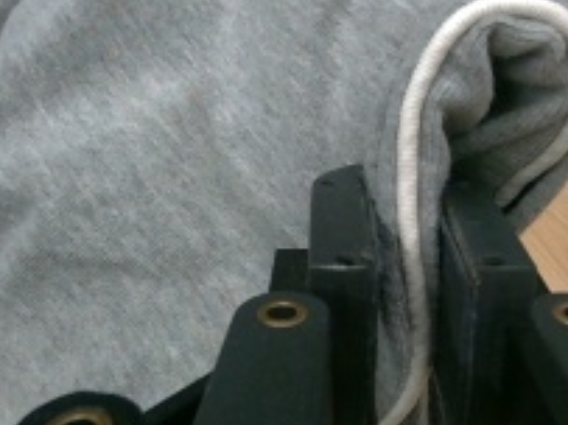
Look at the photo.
pixel 524,353/pixel 194,141 farther from lens:
Pixel 194,141.
pixel 34,281 distance from lens:
14.6cm.
distance camera to pixel 121,127:
15.1cm.
Distance (pixel 415,392, pixel 4,85):
13.2cm.
camera-to-pixel 4,85 distance:
16.3cm.
viewer distance to pixel 415,392:
8.8cm.
spatial distance pixel 524,353 to pixel 275,138:
7.5cm.
camera-to-pixel 275,138 distance:
12.9cm.
